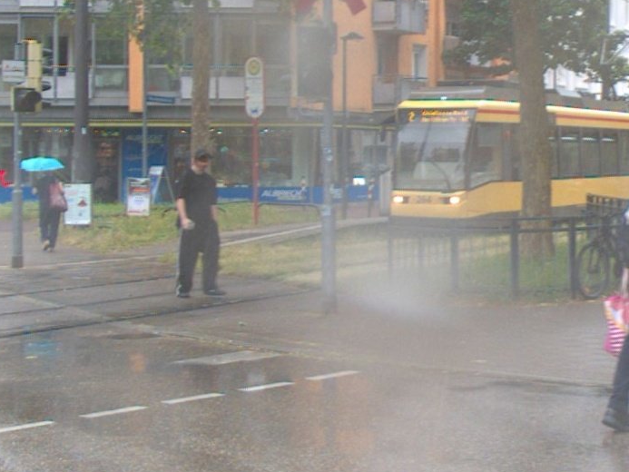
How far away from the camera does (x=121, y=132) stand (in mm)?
48564

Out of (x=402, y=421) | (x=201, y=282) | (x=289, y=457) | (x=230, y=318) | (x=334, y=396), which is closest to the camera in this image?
(x=289, y=457)

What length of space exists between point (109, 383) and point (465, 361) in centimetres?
290

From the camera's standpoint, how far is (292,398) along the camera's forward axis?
10.4 metres

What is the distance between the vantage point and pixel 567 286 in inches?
694

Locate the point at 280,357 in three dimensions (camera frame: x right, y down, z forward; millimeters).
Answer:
(-279, 996, 12889)

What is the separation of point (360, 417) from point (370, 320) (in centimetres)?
613

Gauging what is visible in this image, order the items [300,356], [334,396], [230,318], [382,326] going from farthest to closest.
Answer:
[230,318], [382,326], [300,356], [334,396]

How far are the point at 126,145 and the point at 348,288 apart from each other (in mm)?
29842

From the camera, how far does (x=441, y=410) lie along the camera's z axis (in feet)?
31.7

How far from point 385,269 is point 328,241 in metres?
7.65

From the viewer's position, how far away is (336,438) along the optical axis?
28.5ft

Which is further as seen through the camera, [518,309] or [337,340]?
[518,309]

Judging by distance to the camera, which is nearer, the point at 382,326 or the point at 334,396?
the point at 334,396

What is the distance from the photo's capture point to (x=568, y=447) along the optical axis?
8201 mm

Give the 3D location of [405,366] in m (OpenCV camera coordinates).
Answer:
(0.75, 1.02, 12.06)

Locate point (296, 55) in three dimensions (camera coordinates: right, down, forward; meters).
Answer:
(-0.56, -5.42, 46.44)

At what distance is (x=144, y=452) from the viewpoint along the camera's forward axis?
856 cm

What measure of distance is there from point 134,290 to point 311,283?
94.5 inches

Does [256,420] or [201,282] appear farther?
[201,282]

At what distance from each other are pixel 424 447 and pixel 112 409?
107 inches

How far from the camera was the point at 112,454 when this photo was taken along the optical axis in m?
8.56

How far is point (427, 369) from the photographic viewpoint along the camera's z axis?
38.4 ft
